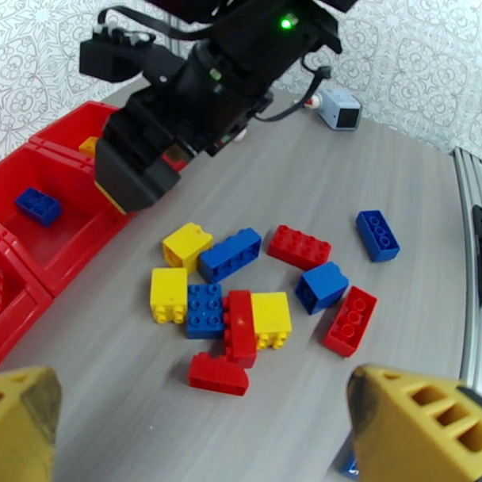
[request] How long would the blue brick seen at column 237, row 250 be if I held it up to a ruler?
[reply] Roughly 7.0cm.
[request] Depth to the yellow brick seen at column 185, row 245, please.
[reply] Roughly 32.5cm.
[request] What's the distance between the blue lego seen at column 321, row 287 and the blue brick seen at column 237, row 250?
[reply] Roughly 8.9cm.
